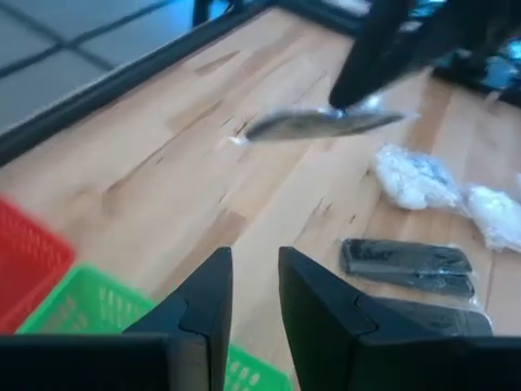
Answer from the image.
the depth at the tube located at (323, 124)? Use a full sentence.
Answer:
Measured from the camera, the tube located at (323, 124) is 6.7 inches away.
what sideways move puts the gripper in line with the tube located at (323, 124)? Use a full sentence.
Answer:
The lateral shift required before the jaws line up with the tube located at (323, 124) is 1.4 inches right.
Does the robot need to move its hand up or down, as its camera sees things, to point at the tube located at (323, 124)? Use a full sentence.
Answer:
Seen from the hand camera, aiming at the tube located at (323, 124) calls for a shift up.
